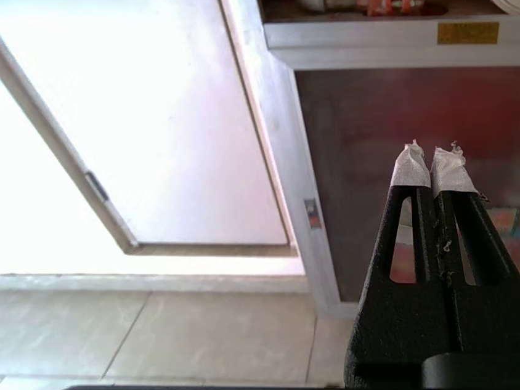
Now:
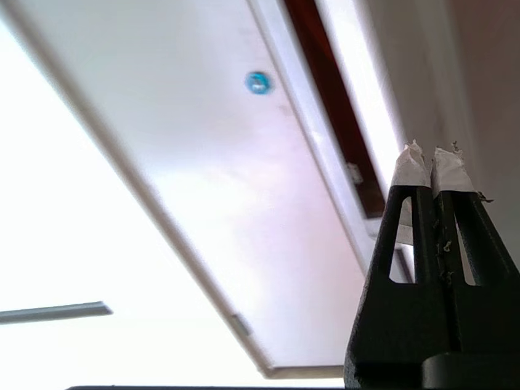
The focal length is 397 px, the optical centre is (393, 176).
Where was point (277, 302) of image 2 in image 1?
[145, 160]
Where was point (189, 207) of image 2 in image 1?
[18, 6]
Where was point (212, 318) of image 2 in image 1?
[54, 173]
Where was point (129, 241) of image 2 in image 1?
out of view
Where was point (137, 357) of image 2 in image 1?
out of view
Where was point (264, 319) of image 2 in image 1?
[127, 181]
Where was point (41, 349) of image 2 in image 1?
out of view
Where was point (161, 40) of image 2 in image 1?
out of view
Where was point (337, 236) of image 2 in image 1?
[229, 79]
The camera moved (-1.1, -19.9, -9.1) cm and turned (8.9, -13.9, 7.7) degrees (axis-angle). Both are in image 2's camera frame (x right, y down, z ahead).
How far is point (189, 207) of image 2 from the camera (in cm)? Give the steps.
Same point in image 1: (18, 6)
Lens distortion: small
With the camera's turn undone = (18, 6) rotated by (-8.9, 13.9, -7.7) degrees = (167, 131)
Disparity in y = 131 - 207 = -76 px
Pixels from centre = 131 - 176 = -45 px
Depth = (focal length * move down - pixels from centre * move ahead) / disparity = (397 * (-19.9) - (-45) * (-9.1)) / (-76) = (-7900.3 - 409.5) / (-76) = -8309.8 / (-76) = 109.3 cm
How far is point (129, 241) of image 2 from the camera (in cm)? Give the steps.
Same point in image 1: out of view, so can't triangulate
Depth ≈ 115.0 cm
